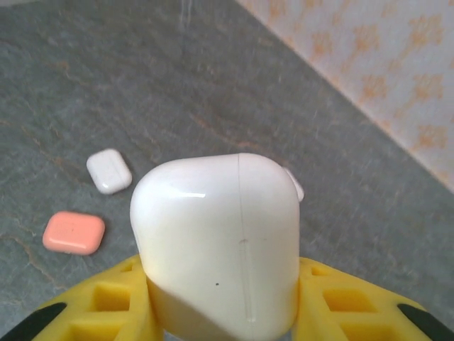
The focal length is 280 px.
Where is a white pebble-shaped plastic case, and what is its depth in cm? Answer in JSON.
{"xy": [215, 219], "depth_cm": 6.6}
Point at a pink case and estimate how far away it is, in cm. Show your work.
Position in the image: (72, 232)
Edges: (71, 252), (76, 213)
Size in pixels = sqrt((76 - 71)^2 + (252 - 213)^2) = 39 px
True size: about 4.3 cm
Distance = focal length * true size / size in pixels = 280 * 4.3 / 39 = 30.9 cm
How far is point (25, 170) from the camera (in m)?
0.347
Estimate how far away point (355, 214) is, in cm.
43.3
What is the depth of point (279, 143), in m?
0.469
